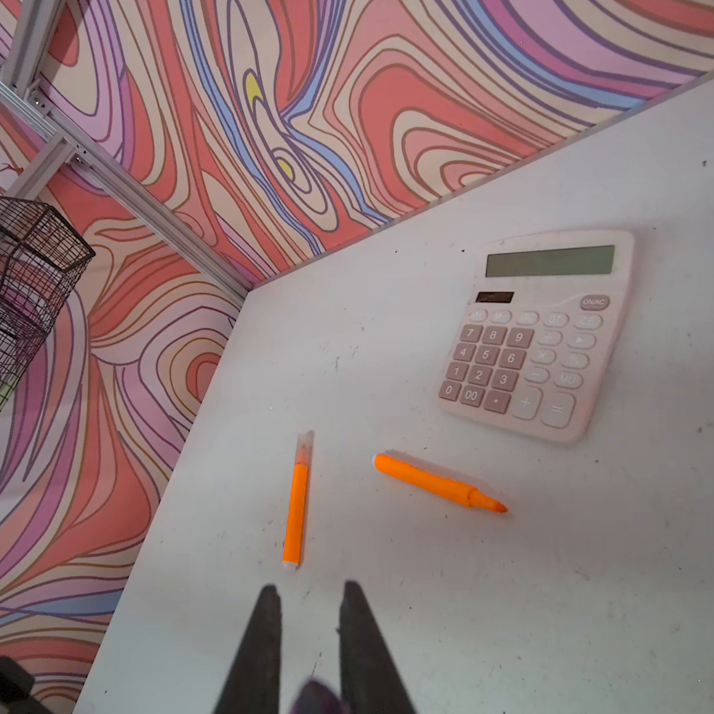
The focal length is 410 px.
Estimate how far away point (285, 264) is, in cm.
77.6
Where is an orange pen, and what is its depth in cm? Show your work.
Location: (293, 542)
Edges: (291, 569), (303, 433)
Apparent span = √((303 - 291)² + (569 - 433)²) = 137 px
Real span ≈ 13.5 cm
Distance from the camera = focal length × real span / apparent span = 410 × 13.5 / 137 = 40.4 cm
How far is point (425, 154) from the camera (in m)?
0.522
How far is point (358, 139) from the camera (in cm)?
53.6
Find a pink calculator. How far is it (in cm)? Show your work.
Location: (549, 297)
Edges: (505, 428), (569, 231)
Apparent span = √((569 - 505)² + (428 - 231)²) = 207 px
Real span ≈ 14.9 cm
Distance from the camera = focal length × real span / apparent span = 410 × 14.9 / 207 = 29.5 cm
